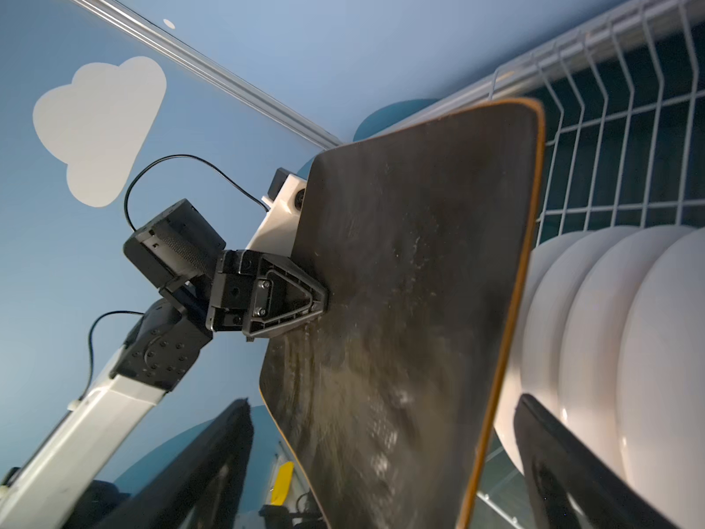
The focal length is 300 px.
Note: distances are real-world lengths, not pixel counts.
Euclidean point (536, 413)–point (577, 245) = 17.0 centimetres.
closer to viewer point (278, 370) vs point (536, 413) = Point (536, 413).
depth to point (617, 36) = 27.7 centimetres.
